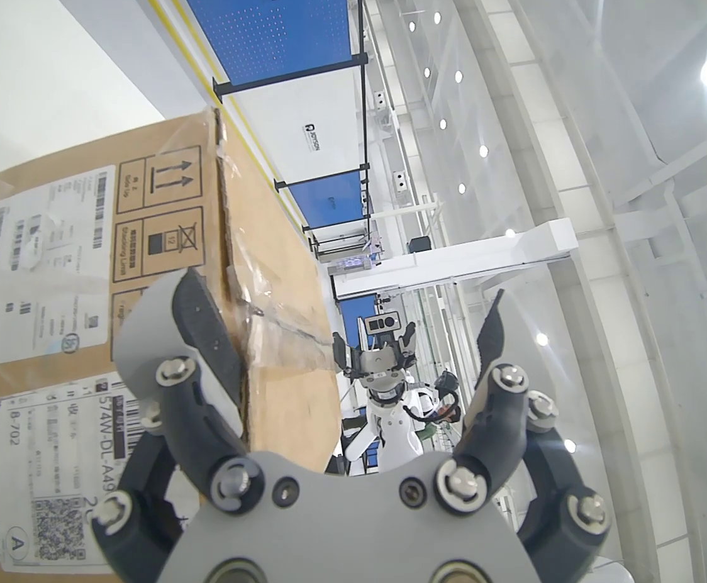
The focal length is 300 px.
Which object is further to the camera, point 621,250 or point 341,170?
point 621,250

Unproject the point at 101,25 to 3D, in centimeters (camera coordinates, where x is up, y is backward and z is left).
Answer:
(107.2, -106.2, 102.0)

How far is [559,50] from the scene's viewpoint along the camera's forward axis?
20.574 feet

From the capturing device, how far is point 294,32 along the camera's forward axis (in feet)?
6.061

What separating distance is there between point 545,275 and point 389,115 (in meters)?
5.465

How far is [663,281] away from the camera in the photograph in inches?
211.93

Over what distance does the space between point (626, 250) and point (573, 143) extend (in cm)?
260.8

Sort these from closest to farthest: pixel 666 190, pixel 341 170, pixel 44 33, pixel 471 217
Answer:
1. pixel 44 33
2. pixel 341 170
3. pixel 666 190
4. pixel 471 217

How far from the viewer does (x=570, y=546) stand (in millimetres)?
62

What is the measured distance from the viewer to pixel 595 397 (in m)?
6.331

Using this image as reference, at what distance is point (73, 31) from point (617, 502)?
8644 millimetres

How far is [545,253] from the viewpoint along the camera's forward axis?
6192mm

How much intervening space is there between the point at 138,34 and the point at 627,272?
817.0cm

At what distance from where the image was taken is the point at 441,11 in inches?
287.74

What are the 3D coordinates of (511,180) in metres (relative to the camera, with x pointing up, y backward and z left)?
(2.779, -7.370, -3.926)

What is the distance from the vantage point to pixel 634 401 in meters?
5.399

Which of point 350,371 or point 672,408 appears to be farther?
point 672,408

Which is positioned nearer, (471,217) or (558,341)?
(558,341)

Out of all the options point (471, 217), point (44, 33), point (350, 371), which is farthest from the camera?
point (471, 217)

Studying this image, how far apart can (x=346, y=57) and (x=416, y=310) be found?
7009 mm

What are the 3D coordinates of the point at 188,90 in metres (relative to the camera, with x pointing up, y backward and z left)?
(1.242, -1.742, 1.022)

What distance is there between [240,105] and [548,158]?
22.069 ft

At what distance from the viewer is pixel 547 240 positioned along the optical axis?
6087 millimetres
